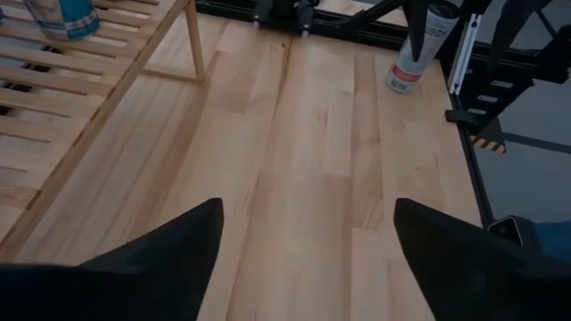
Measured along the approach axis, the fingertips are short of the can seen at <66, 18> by 7.8 in.
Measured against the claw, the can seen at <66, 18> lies left.
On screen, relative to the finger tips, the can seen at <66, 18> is higher.
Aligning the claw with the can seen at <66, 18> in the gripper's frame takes 8.5 in to the left and 3.6 in up.
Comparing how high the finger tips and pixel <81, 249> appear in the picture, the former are higher.
